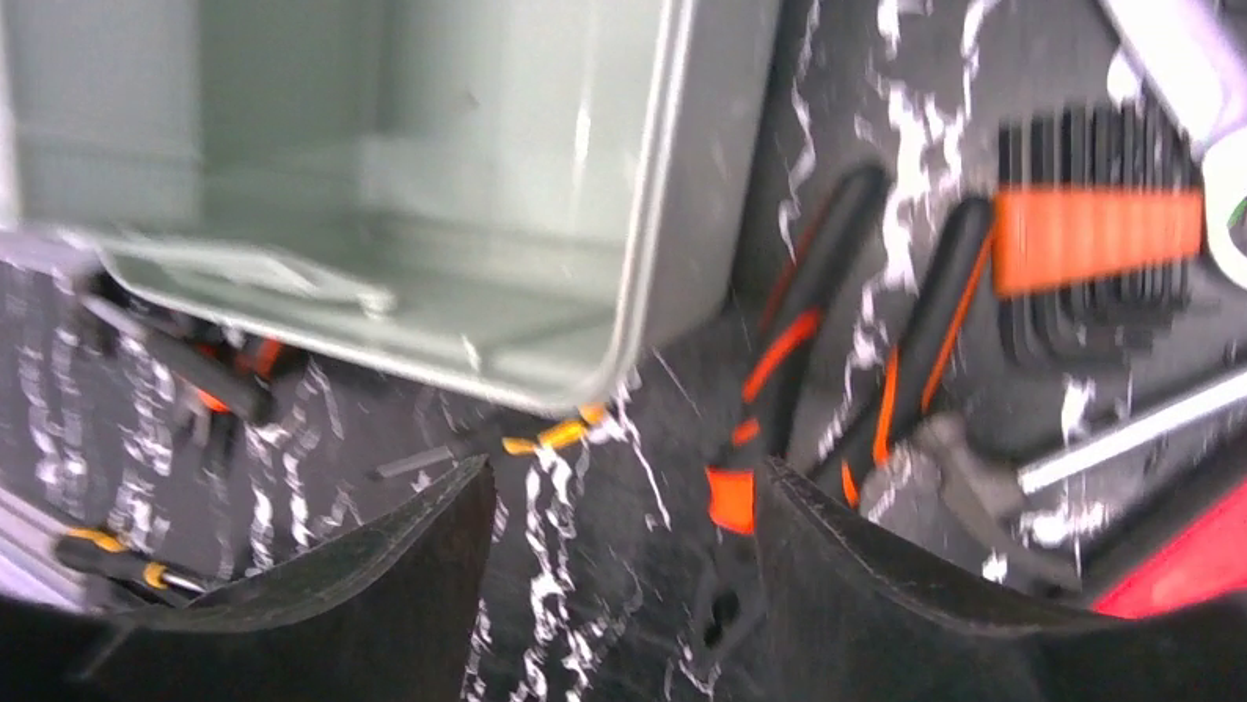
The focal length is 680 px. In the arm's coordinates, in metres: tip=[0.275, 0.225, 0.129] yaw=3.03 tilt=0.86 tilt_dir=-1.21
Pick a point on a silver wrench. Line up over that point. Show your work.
Silver wrench: at (1189, 58)
Going straight down, the gripper lands at: (754, 404)
Gap right in the image: about 0.115 m
Gap up in the image: about 0.100 m
Image right, in the arm's axes = (cos(yaw), sin(yaw)) = (cos(3.03), sin(3.03)) = (-0.994, 0.111)
Image up, in the arm's axes = (-sin(yaw), cos(yaw)) = (-0.111, -0.994)
Move = gap right * image right + gap up * image up = 0.115 * (-0.994, 0.111) + 0.100 * (-0.111, -0.994) = (-0.125, -0.087) m
Target = tip + move = (0.275, 0.225) + (-0.125, -0.087) = (0.150, 0.138) m
Distance to move = sqrt((-0.125)^2 + (-0.087)^2) = 0.152 m
Lined up before the move (within 0.02 m)? 0.152 >= 0.02, so no
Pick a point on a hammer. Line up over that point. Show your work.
Hammer: at (987, 487)
Going straight down, the gripper lands at: (754, 404)
Gap right in the image: about 0.073 m
Gap up in the image: about -0.021 m
Image right, in the arm's axes = (cos(yaw), sin(yaw)) = (cos(3.03), sin(3.03)) = (-0.994, 0.111)
Image up, in the arm's axes = (-sin(yaw), cos(yaw)) = (-0.111, -0.994)
Move = gap right * image right + gap up * image up = 0.073 * (-0.994, 0.111) + (-0.021) * (-0.111, -0.994) = (-0.070, 0.029) m
Target = tip + move = (0.275, 0.225) + (-0.070, 0.029) = (0.205, 0.254) m
Distance to move = sqrt((-0.070)^2 + 0.029^2) = 0.076 m
Lined up before the move (within 0.02 m)? 0.076 >= 0.02, so no
